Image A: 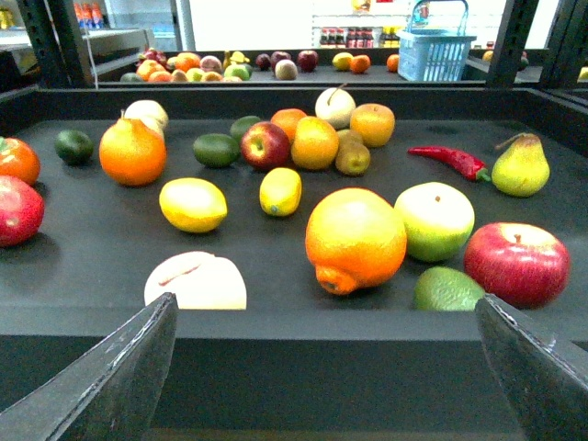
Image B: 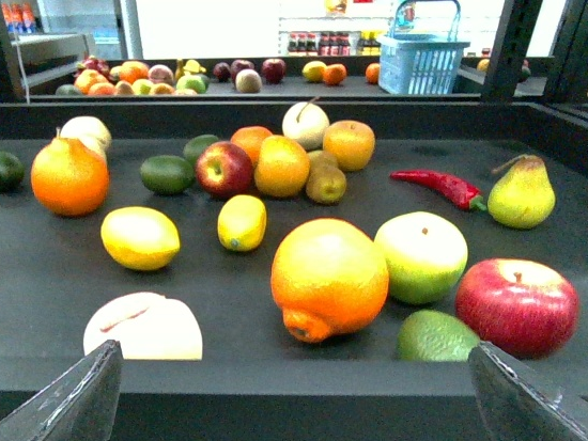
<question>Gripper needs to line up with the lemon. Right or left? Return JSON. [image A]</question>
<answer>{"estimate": "left"}</answer>
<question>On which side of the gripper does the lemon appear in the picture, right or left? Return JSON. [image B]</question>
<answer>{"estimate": "left"}</answer>
